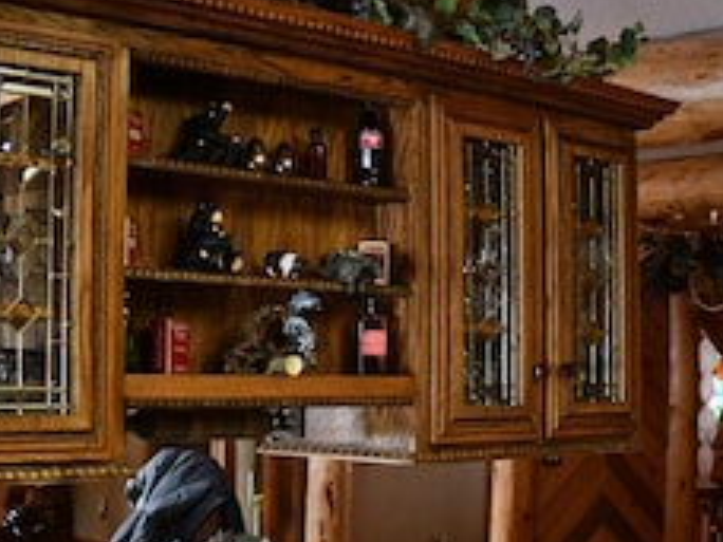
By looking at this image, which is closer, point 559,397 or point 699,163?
point 559,397

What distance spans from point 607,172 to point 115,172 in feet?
5.01

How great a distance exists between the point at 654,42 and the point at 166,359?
9.68 feet

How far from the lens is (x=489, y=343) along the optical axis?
3646 mm

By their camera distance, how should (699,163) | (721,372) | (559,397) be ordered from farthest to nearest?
(721,372)
(699,163)
(559,397)

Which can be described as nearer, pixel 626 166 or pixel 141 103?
pixel 141 103

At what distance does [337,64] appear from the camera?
3.32 meters

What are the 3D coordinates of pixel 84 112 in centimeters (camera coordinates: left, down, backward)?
(51, -29, -288)

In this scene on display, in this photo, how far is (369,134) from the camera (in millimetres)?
3519

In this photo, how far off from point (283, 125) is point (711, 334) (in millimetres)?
7682

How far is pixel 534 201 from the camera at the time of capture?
3.71m

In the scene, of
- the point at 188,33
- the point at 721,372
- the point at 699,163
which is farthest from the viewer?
the point at 721,372

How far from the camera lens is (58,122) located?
285cm

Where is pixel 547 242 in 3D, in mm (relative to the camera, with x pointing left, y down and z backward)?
(-438, -66, -3745)

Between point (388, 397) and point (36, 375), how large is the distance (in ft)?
2.96

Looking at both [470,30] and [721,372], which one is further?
[721,372]

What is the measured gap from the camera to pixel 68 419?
282 centimetres

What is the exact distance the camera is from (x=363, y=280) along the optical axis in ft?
11.3

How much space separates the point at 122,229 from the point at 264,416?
71 cm

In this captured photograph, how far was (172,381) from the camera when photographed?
3.08 metres

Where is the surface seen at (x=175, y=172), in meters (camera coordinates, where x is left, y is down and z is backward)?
(0.38, -0.20, -3.17)

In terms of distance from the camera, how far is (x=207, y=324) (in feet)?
11.4

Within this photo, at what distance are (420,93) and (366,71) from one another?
169mm
